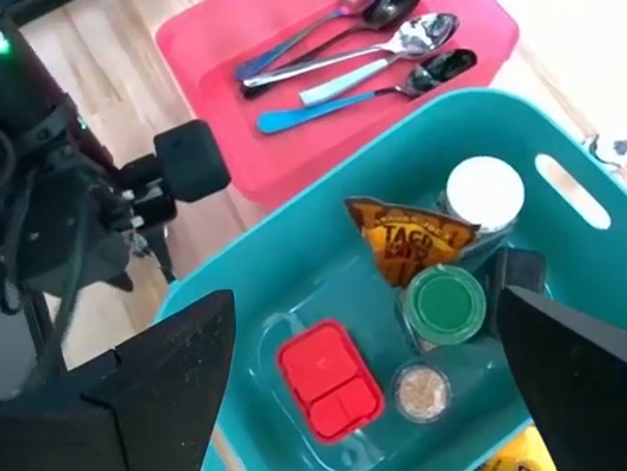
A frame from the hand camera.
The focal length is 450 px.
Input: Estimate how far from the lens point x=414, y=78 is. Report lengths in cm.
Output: Roughly 39.0 centimeters.
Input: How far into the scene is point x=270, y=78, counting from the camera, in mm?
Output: The camera is 430 millimeters from point x=270, y=78.
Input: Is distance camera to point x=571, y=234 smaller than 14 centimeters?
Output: No.
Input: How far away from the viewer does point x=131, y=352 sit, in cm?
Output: Looks like 7.4 centimeters.
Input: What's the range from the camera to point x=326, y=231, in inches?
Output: It's about 12.8 inches away.
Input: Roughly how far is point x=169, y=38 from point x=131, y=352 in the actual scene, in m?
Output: Around 0.462 meters.
